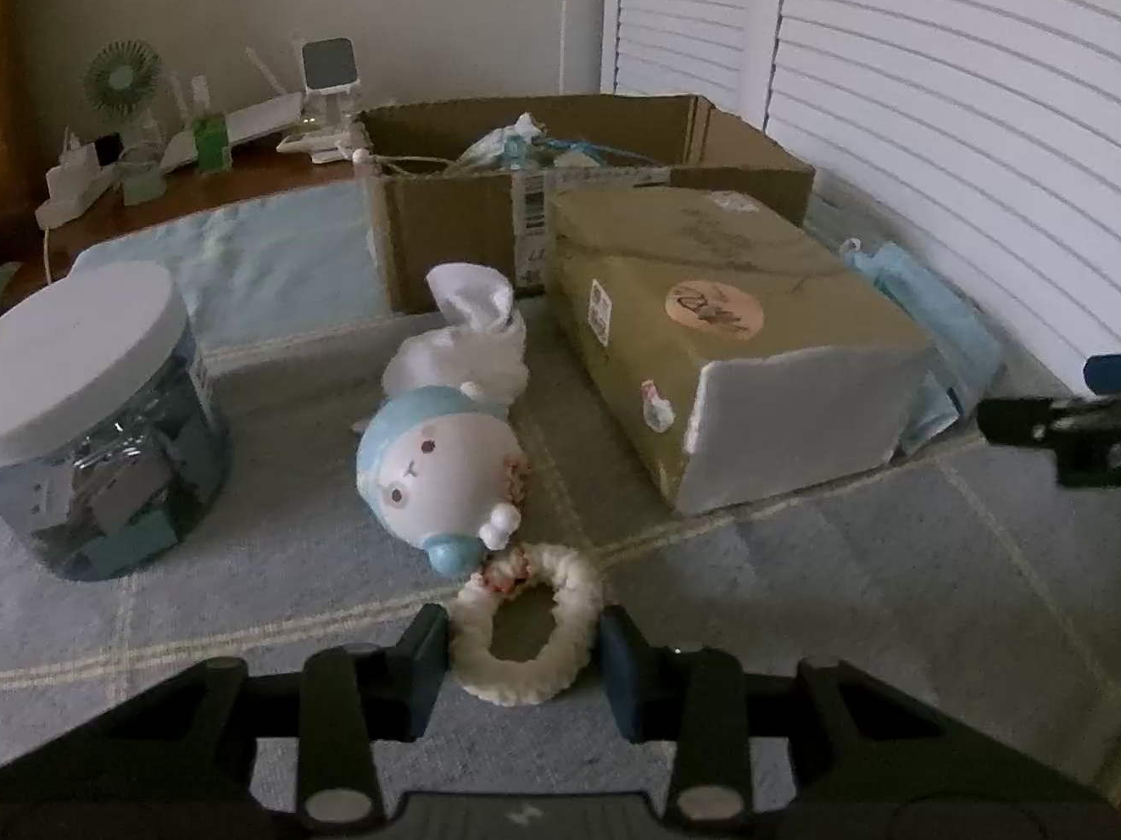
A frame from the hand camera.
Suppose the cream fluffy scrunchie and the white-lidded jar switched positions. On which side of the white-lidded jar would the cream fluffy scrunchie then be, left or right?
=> left
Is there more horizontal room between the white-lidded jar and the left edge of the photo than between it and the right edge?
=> no
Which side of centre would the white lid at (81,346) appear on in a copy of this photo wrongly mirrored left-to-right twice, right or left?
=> left
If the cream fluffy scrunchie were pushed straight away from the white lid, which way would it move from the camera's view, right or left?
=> right
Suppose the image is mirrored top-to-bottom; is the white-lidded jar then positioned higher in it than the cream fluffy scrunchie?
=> no
